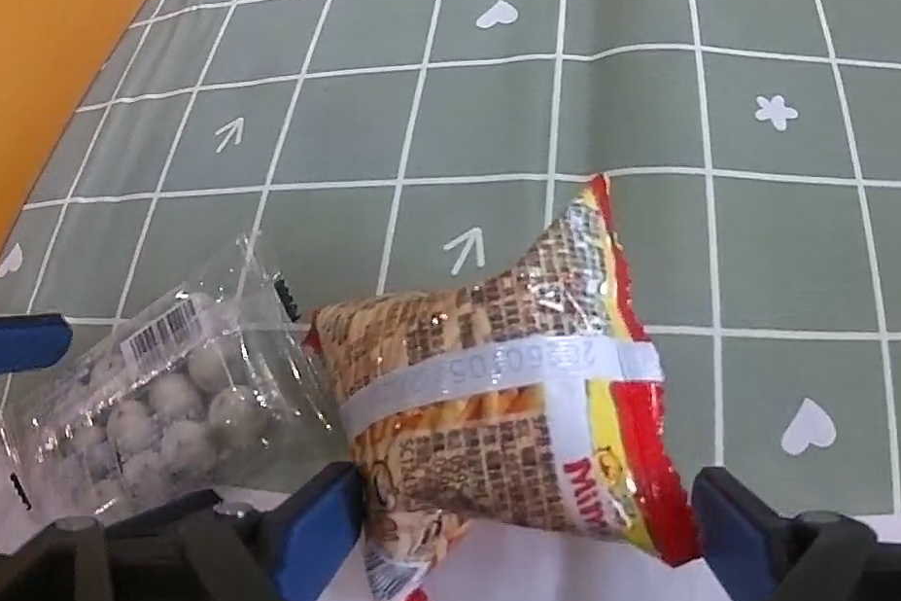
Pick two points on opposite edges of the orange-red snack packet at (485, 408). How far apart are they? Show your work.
True size ≈ 5.8 cm
Opposite edges: (351, 441), (660, 365)
Size in pixels = √((660 − 351)² + (441 − 365)²) = 318 px
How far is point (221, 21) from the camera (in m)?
0.269
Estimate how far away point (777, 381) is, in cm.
17.9
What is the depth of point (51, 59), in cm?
24.2
